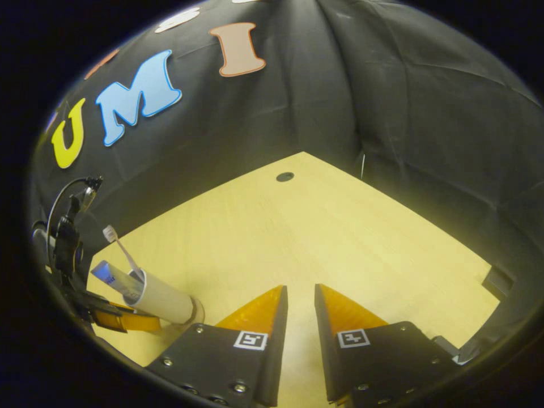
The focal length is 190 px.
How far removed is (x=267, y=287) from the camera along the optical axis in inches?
9.69

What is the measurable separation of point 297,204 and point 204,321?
0.320 meters

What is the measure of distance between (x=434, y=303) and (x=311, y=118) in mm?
688

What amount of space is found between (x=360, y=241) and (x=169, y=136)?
606mm

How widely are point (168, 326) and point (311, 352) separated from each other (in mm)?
245

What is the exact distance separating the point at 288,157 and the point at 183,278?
0.565 metres

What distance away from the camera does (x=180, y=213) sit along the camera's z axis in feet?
1.869

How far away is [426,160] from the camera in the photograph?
361 millimetres

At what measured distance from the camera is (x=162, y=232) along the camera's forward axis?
19.95 inches

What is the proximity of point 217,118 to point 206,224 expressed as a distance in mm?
370

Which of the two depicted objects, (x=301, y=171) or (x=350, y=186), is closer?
(x=350, y=186)

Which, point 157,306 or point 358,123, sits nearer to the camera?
point 157,306

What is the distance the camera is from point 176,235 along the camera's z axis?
467 millimetres

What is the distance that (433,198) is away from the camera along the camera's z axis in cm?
38.0

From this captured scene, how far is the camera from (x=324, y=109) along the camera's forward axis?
1.912ft

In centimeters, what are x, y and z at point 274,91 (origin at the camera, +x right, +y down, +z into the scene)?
(-0.6, -43.0, 52.3)

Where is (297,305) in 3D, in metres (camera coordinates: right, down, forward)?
(0.029, 0.146, 0.205)

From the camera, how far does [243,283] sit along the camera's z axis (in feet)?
0.880

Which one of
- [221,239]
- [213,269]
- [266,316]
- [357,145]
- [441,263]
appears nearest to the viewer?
[266,316]

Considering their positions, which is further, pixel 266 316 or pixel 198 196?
pixel 198 196

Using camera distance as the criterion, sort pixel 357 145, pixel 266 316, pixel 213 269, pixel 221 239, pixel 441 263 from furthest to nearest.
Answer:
1. pixel 357 145
2. pixel 221 239
3. pixel 213 269
4. pixel 441 263
5. pixel 266 316

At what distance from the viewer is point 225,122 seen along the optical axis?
1.759 feet

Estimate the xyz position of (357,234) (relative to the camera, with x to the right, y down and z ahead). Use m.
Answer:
(0.138, 0.054, 0.277)
